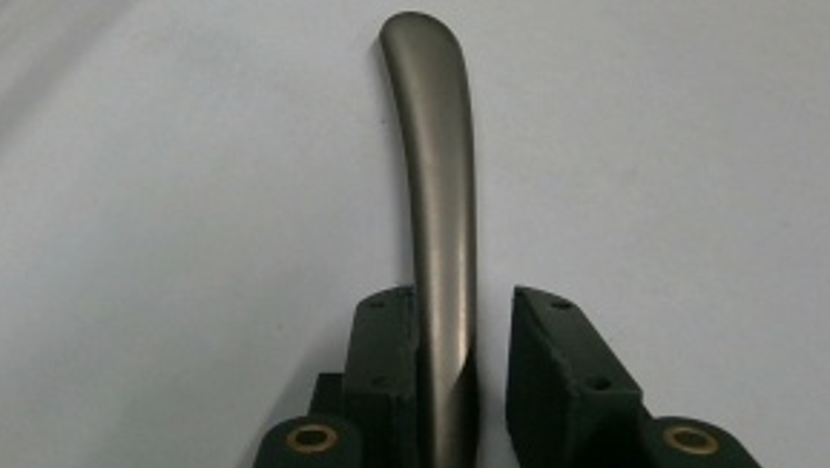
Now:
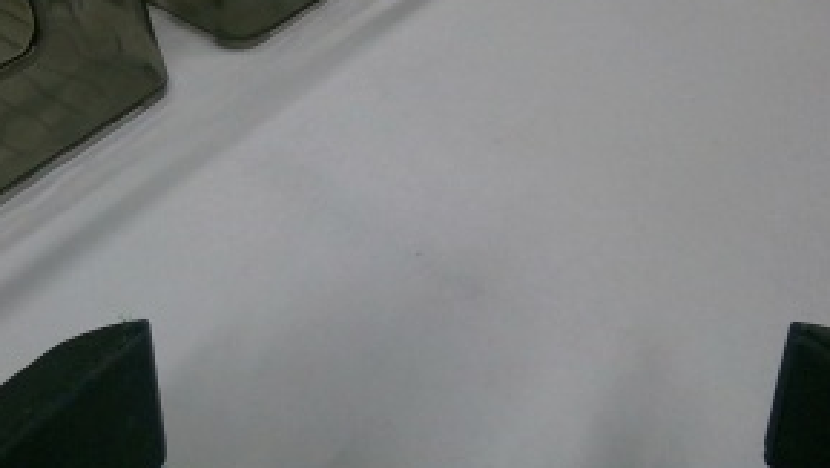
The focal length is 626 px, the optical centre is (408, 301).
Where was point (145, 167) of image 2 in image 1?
[13, 60]
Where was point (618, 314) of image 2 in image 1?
[617, 149]
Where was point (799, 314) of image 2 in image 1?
[796, 118]
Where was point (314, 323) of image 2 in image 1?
[284, 218]
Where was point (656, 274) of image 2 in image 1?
[646, 97]
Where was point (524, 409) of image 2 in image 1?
[542, 272]
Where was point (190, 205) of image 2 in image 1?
[89, 99]
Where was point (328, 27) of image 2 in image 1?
out of view
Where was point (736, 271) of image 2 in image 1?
[726, 81]
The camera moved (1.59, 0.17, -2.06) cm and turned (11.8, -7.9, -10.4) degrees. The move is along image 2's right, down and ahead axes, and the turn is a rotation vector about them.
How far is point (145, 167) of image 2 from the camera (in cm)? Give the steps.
In image 1: (13, 60)
Lens distortion: small
With the camera's turn undone = (13, 60) rotated by (-11.8, 7.9, 10.4) degrees = (176, 159)
Shift in x = 176 - 145 = 31 px
Pixels from centre = 176 - 408 = -232 px
Depth = (focal length × move right - pixels from centre × move ahead) / shift = (626 × 1.59 - (-232) × (-2.06)) / 31 = (995.34 - 477.92) / 31 = 517.42 / 31 = 16.7 cm
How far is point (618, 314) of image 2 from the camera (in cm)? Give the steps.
In image 1: (617, 149)
Lens distortion: small
With the camera's turn undone = (617, 149) rotated by (-11.8, 7.9, 10.4) degrees = (726, 325)
Shift in x = 726 - 618 = 108 px
Pixels from centre = 726 - 408 = 318 px
Depth = (focal length × move right - pixels from centre × move ahead) / shift = (626 × 1.59 - 318 × (-2.06)) / 108 = (995.34 - (-655.08)) / 108 = 1650.42 / 108 = 15.3 cm
